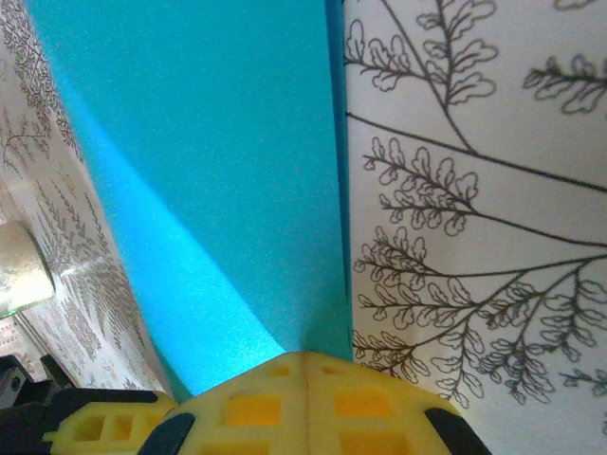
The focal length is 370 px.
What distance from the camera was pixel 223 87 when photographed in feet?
0.25

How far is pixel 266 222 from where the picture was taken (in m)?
0.08

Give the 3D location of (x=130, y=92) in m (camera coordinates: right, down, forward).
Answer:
(-0.049, -0.037, 0.102)

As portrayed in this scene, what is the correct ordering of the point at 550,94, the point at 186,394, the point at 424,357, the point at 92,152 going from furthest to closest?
the point at 186,394, the point at 92,152, the point at 424,357, the point at 550,94

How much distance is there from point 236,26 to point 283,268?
50mm

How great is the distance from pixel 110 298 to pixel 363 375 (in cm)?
16.0

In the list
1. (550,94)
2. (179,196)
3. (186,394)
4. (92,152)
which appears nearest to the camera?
(550,94)

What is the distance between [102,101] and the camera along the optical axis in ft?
0.38

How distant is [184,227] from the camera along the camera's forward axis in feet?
0.36

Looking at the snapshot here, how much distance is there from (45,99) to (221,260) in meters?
0.12

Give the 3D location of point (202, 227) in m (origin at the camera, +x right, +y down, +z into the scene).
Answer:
(-0.028, 0.000, 0.102)

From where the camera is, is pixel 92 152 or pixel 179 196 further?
pixel 92 152

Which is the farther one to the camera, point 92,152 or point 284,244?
point 92,152

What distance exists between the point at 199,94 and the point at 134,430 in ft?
0.44

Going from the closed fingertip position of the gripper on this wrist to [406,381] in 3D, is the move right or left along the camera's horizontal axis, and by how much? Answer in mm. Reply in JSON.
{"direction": "right", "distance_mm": 19}

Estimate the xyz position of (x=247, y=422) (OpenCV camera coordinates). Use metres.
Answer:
(-0.012, 0.038, 0.072)

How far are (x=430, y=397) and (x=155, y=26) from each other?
0.10 m

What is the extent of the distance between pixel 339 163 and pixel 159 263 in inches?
3.59

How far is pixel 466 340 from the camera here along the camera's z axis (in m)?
0.06

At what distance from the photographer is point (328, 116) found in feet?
0.20

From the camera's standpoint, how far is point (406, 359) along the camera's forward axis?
7.1cm

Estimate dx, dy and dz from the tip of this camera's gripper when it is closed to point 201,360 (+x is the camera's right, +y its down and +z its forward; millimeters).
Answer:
(-40, 14, 44)

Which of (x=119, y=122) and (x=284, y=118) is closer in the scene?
(x=284, y=118)

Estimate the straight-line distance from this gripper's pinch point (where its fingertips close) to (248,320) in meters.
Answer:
0.02

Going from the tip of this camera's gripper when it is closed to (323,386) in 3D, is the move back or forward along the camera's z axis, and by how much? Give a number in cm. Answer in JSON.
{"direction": "back", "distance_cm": 2.2}

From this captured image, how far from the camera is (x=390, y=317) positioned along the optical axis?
7.0cm

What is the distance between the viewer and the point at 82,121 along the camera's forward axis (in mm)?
131
